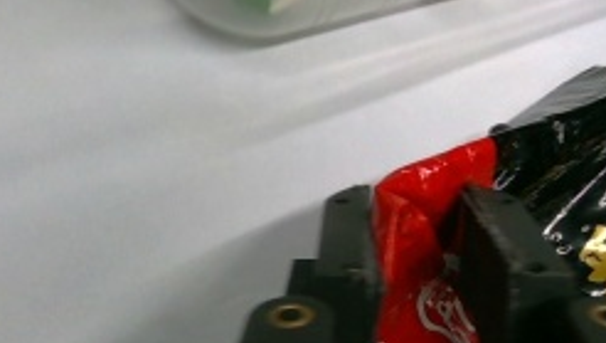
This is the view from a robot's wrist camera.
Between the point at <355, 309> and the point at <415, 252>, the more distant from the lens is the point at <415, 252>.
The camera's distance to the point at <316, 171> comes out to 13.2 cm.
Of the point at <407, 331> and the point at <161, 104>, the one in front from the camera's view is the point at <407, 331>.
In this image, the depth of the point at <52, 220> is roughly 11.2 cm.
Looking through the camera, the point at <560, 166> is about 9.9 cm away.
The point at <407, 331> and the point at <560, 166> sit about 4.4 cm from each other.
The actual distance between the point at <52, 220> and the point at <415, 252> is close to 7.1 cm.
